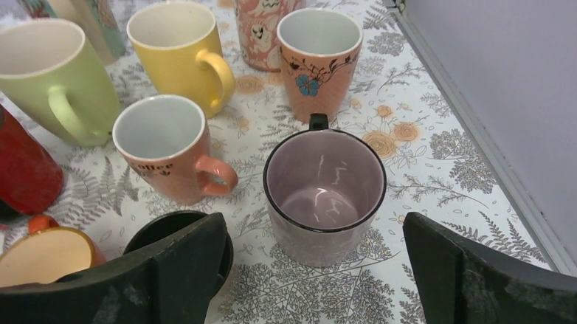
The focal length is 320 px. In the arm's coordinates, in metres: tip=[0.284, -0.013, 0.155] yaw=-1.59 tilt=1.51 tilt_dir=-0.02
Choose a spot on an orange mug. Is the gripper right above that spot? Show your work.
Orange mug: at (57, 251)
Going straight down, the gripper lands at: (312, 304)
Offset right in the picture: about -0.178 m
Offset up in the picture: about 0.018 m
Picture right, in the arm's axes = (cos(yaw), sin(yaw)) = (cos(-1.59), sin(-1.59)) = (-0.019, -1.000)
Picture up, in the arm's axes = (-sin(yaw), cos(yaw)) = (1.000, -0.019)
Move = offset right * picture right + offset up * picture up = -0.178 * (-0.019, -1.000) + 0.018 * (1.000, -0.019) = (0.021, 0.178) m
New position = tip + move = (0.284, -0.013) + (0.021, 0.178) = (0.305, 0.165) m
Length of the move = sqrt(0.021^2 + 0.178^2) = 0.179 m
Lined up (within 0.02 m)? 0.179 >= 0.02, so no
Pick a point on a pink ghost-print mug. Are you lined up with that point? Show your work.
Pink ghost-print mug: at (259, 14)
Going straight down, the gripper lands at: (312, 304)
Offset right in the picture: about -0.060 m
Offset up in the picture: about 0.283 m
Picture right, in the arm's axes = (cos(yaw), sin(yaw)) = (cos(-1.59), sin(-1.59)) = (-0.019, -1.000)
Picture up, in the arm's axes = (-sin(yaw), cos(yaw)) = (1.000, -0.019)
Move = offset right * picture right + offset up * picture up = -0.060 * (-0.019, -1.000) + 0.283 * (1.000, -0.019) = (0.284, 0.055) m
New position = tip + move = (0.284, -0.013) + (0.284, 0.055) = (0.568, 0.042) m
Length of the move = sqrt(0.284^2 + 0.055^2) = 0.289 m
Lined up (within 0.02 m)? 0.289 >= 0.02, so no
